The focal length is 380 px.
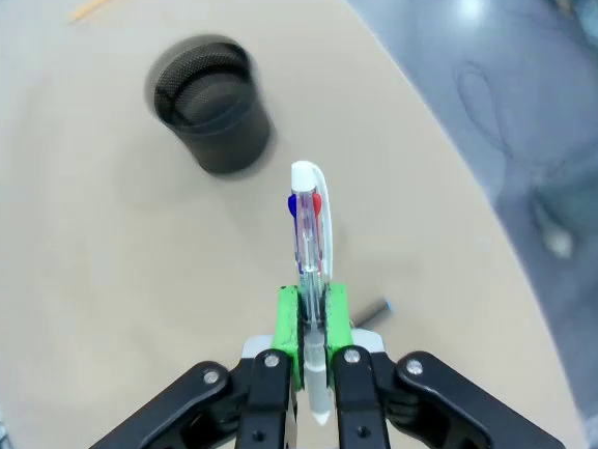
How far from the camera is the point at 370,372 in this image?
0.093 metres

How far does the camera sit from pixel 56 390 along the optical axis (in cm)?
30.8

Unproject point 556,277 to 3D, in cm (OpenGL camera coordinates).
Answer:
(93.7, -19.1, -113.9)

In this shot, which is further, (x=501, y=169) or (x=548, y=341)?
(x=501, y=169)

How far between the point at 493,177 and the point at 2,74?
139.1 centimetres

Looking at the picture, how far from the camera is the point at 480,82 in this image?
1.272 m

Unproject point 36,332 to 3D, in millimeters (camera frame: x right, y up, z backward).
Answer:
(-281, -114, -322)

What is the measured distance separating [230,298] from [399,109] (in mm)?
233

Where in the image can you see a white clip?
[326, 229]

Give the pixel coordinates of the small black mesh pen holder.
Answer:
(206,105)

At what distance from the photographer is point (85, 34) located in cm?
38.7

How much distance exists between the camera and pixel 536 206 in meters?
1.170

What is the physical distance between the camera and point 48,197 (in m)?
0.349

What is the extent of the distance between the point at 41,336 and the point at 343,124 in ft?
1.241

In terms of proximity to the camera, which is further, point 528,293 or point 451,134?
point 451,134

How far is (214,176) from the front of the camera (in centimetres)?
33.9

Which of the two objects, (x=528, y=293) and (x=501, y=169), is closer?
(x=528, y=293)

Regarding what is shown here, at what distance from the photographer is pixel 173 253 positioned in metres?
0.328

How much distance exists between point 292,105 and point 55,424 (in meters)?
0.417
